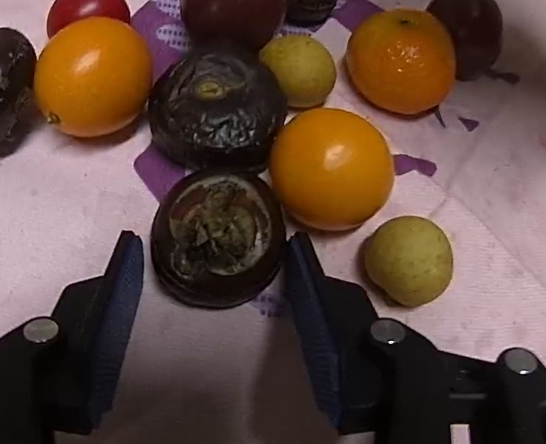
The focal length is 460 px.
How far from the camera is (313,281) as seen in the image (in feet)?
0.34

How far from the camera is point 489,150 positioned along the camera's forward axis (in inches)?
6.56

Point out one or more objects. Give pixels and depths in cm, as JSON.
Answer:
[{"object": "dark wrinkled mangosteen", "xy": [217, 237], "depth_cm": 11.3}, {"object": "red tomato", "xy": [87, 5], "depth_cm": 13.5}]

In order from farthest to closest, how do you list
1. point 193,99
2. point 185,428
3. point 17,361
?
point 193,99 → point 185,428 → point 17,361

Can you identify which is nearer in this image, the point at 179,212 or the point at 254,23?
the point at 179,212

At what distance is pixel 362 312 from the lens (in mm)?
94

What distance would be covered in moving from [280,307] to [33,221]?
7.7cm

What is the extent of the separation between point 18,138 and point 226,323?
9.1cm

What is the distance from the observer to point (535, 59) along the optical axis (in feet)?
0.66

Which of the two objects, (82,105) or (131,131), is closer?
(82,105)

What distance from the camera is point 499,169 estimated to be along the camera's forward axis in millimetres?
163

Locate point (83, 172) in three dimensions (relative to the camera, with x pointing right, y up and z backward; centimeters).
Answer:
(-5.9, 1.4, -13.4)

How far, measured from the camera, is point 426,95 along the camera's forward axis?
6.05 inches

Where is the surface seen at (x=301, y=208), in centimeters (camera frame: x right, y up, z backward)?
(0.8, 0.4, -12.4)

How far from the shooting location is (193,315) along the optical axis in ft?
0.40

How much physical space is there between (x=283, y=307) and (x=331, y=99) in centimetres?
8.1

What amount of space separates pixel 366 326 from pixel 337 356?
0.01 m

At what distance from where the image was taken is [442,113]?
0.568 feet
